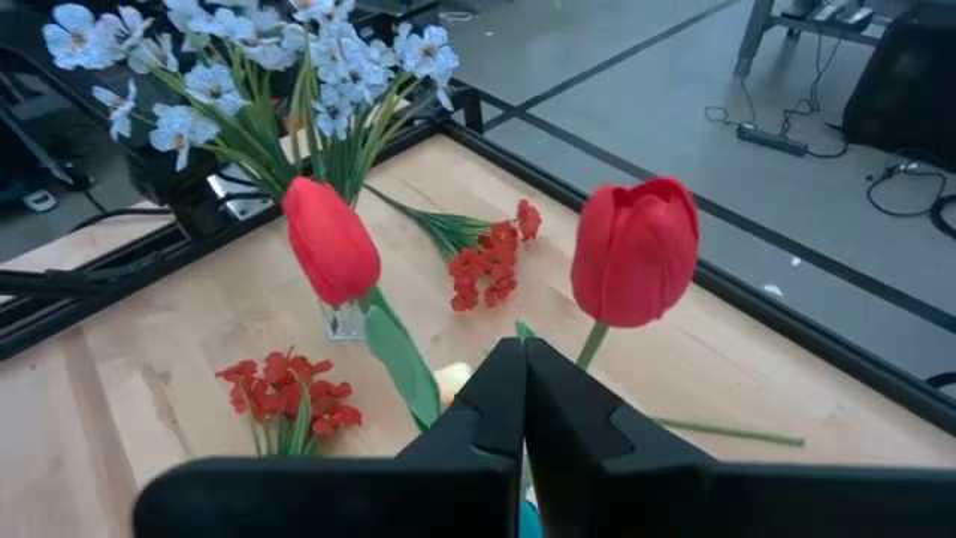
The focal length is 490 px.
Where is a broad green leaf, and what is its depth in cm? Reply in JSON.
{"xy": [393, 348], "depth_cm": 18.0}
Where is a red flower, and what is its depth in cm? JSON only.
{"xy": [638, 229], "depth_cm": 12.3}
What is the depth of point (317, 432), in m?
0.418
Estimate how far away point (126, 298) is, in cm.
57.9
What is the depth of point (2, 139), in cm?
207.6
